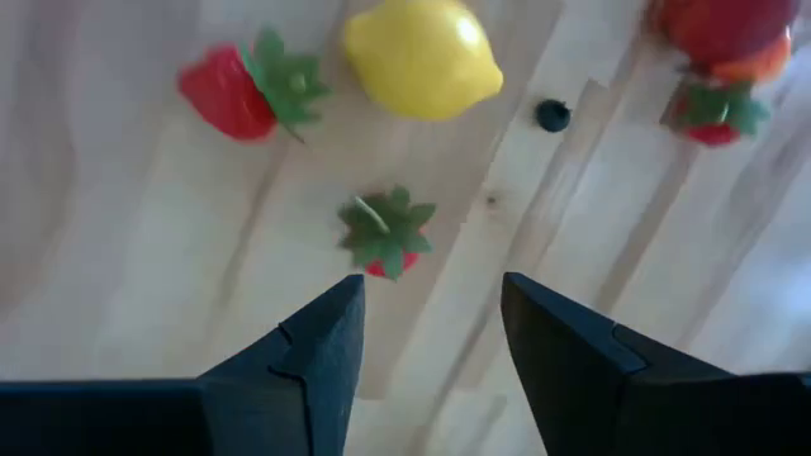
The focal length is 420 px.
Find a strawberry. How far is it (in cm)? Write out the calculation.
Pixel: (387, 242)
Edge pixels: (348, 228), (424, 236)
Apparent size = √((424 - 348)² + (236 - 228)²) = 76 px
Real size ≈ 3.2 cm
Distance = focal length × real size / apparent size = 420 × 3.2 / 76 = 17.7 cm
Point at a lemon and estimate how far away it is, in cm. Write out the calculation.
Pixel: (415, 42)
Edge pixels: (364, 86), (481, 28)
Apparent size = √((481 - 364)² + (86 - 28)²) = 131 px
Real size ≈ 4.4 cm
Distance = focal length × real size / apparent size = 420 × 4.4 / 131 = 14.1 cm
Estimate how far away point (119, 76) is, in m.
0.138
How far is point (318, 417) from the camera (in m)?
0.066
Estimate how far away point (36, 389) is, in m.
0.036
